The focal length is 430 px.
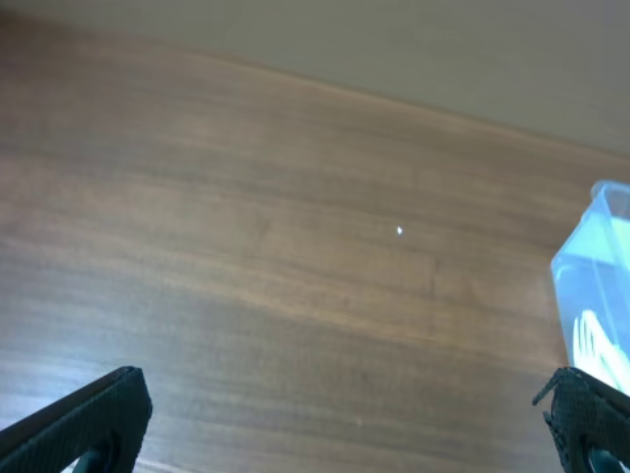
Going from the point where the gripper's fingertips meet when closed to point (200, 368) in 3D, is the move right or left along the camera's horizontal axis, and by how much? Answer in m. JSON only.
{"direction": "left", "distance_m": 0.089}

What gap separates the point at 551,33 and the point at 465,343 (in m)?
0.394

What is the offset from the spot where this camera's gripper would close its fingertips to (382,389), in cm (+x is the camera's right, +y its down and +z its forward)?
(4.3, 8.0, 22.0)

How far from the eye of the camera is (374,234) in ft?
1.378

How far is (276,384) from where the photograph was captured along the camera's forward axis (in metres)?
0.311

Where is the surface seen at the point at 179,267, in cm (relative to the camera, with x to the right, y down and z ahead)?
(-11.4, 2.6, 37.1)

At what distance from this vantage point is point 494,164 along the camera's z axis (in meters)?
0.523

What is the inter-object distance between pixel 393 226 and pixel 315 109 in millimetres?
215

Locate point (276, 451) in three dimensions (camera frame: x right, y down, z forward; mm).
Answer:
(-25, 140, 280)

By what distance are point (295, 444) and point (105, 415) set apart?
0.748ft

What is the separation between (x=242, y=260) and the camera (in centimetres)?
38.2

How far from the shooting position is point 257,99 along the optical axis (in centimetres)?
56.0

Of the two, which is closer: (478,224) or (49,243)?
(49,243)

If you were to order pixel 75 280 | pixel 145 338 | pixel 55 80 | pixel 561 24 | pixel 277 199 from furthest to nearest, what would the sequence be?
pixel 55 80, pixel 561 24, pixel 277 199, pixel 75 280, pixel 145 338

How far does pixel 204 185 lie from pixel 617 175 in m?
0.535

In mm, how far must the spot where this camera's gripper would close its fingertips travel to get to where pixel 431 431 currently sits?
239

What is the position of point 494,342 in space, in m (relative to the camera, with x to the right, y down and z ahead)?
(0.153, 0.090, 0.351)

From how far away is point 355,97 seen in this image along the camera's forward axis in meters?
0.590

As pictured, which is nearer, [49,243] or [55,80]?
[49,243]

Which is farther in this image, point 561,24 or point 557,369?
point 561,24

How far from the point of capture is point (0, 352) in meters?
0.309

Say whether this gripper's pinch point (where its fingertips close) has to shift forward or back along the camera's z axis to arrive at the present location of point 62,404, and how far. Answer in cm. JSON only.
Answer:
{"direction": "back", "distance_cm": 1.7}

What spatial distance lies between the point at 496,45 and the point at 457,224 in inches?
9.64

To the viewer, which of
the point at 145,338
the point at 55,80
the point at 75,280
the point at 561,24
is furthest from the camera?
the point at 55,80

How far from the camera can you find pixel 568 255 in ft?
1.263

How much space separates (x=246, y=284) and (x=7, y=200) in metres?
0.229

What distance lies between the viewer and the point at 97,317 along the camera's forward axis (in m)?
0.333
